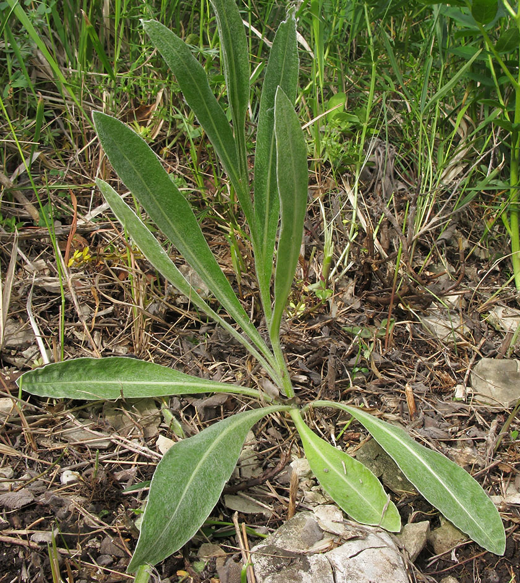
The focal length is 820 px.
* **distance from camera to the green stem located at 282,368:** 22.7 in
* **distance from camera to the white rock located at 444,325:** 25.4 in
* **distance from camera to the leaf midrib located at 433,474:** 20.0 in
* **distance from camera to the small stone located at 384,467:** 21.5 in
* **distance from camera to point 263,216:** 23.3 in
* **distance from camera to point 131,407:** 23.0 in
